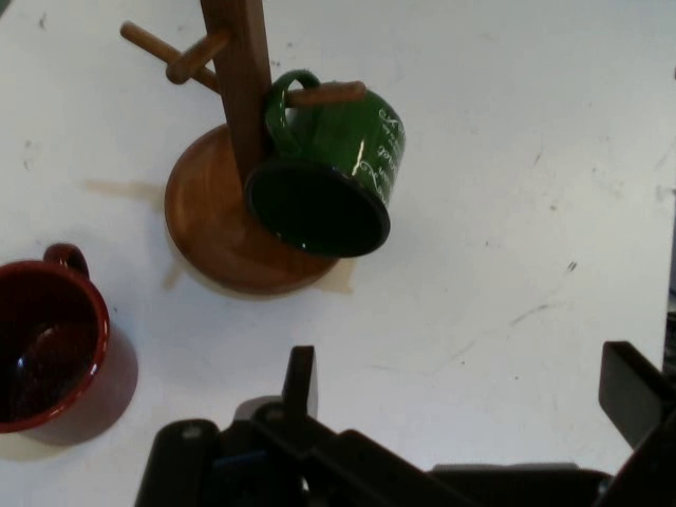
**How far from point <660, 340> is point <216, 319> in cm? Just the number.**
31.3

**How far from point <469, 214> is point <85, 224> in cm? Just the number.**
29.3

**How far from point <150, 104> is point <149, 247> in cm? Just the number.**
13.4

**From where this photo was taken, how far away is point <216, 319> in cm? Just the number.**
45.5

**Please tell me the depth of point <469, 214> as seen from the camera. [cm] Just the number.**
49.3

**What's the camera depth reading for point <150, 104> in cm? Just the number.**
53.7

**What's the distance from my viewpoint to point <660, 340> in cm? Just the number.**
45.1

